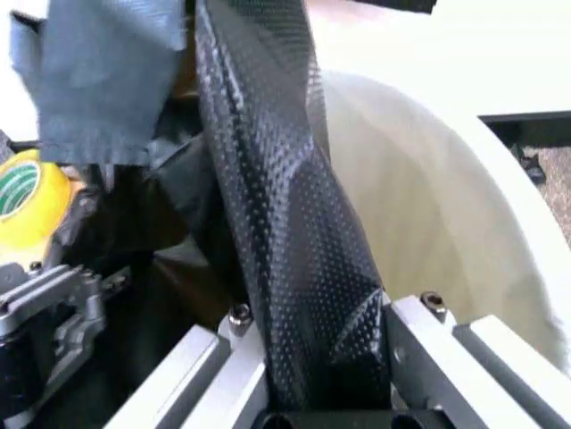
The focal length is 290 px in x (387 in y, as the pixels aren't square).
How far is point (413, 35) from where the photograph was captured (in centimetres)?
36.4

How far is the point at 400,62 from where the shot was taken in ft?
1.26

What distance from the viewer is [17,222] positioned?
1.423ft

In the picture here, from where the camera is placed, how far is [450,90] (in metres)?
0.41

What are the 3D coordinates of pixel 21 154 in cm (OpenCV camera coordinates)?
(-44.0, -7.9, 48.3)

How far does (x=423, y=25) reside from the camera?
0.35 meters

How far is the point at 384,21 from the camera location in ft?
1.16

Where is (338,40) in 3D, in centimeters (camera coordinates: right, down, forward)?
(7.3, -17.0, 37.2)

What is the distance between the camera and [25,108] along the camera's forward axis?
532 mm

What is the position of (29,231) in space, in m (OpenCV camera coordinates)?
(-0.388, 0.017, 0.440)

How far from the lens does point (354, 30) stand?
363 mm

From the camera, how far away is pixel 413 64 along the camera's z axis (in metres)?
0.39
